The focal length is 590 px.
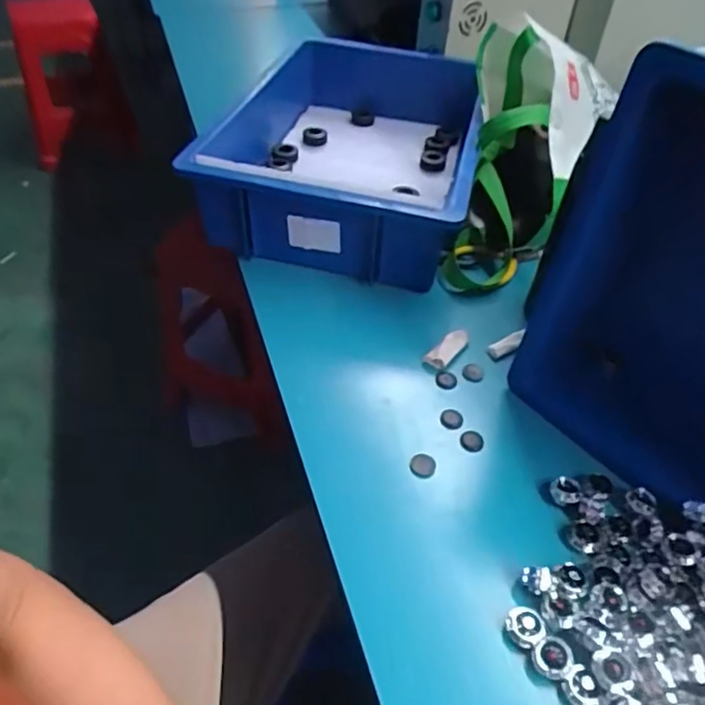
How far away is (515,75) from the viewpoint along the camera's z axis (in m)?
0.743

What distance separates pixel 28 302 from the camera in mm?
1590

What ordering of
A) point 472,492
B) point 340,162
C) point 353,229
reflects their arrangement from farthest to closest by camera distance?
point 340,162
point 353,229
point 472,492

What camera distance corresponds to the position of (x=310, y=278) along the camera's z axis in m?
0.664

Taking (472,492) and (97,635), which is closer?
(97,635)

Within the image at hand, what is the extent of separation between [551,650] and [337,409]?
0.839ft

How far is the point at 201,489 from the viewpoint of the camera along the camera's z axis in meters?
1.523

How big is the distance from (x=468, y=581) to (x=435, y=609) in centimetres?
3.3

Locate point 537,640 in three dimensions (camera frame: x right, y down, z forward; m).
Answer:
(0.126, 0.196, 0.397)

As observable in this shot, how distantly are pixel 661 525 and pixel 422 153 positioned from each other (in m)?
0.597

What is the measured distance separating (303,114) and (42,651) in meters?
0.818

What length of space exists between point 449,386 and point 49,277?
1441 millimetres

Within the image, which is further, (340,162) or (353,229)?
(340,162)

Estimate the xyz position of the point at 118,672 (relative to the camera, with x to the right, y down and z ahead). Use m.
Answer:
(-0.141, 0.192, 0.352)

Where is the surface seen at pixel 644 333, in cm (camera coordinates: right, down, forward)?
(25.1, -1.7, 50.4)

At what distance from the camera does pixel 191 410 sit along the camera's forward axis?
1478mm

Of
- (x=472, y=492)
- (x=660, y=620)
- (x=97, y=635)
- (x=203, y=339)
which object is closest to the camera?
(x=97, y=635)

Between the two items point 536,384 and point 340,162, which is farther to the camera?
point 340,162

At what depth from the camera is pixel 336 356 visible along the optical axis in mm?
605

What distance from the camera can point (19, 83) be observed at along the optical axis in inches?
74.69

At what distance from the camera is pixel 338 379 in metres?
0.578

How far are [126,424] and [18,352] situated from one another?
33.7 centimetres

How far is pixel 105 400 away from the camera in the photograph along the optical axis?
1.535 meters
